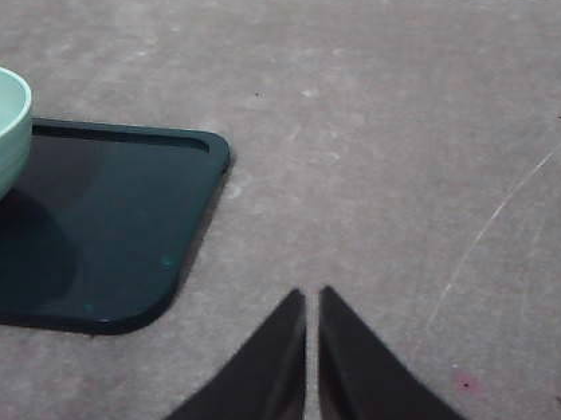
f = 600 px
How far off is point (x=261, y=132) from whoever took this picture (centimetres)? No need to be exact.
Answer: 41 cm
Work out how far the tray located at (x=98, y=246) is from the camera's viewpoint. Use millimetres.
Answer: 312 mm
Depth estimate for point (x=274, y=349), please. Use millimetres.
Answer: 97 mm
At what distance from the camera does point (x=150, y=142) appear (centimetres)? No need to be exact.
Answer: 39 cm
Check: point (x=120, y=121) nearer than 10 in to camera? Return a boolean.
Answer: False
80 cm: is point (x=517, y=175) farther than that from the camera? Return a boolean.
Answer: False
